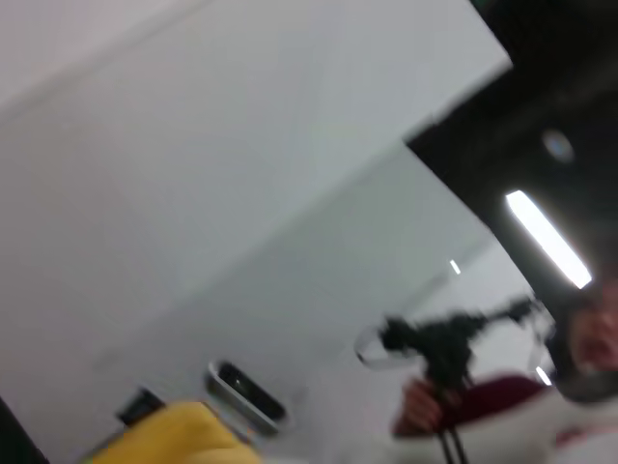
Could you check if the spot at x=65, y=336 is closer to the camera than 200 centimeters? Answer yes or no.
Yes

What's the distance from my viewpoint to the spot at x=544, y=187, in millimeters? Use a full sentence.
From where the picture was taken, the spot at x=544, y=187 is about 3734 millimeters away.

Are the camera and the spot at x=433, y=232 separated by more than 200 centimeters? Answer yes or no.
No

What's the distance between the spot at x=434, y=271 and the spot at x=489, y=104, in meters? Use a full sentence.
The distance separating the spot at x=434, y=271 and the spot at x=489, y=104 is roughly 2.319 meters.

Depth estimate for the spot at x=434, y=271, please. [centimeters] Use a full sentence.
The camera is separated from the spot at x=434, y=271 by 161.0 centimeters.

